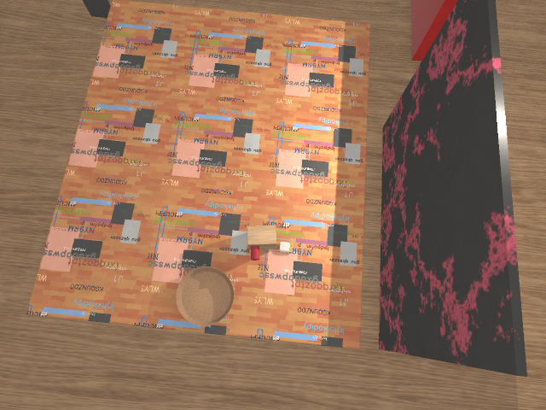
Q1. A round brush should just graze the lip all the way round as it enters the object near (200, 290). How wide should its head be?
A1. ~0.15 metres

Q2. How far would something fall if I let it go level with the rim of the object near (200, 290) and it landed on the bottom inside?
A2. ~0.02 metres

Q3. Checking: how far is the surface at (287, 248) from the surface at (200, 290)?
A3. ~0.25 metres

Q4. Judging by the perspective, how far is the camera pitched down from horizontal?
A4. ~73°

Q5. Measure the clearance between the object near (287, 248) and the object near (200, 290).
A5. ~0.15 metres

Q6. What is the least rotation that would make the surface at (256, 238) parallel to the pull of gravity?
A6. ~90°

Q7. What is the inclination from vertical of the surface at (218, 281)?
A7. ~89°

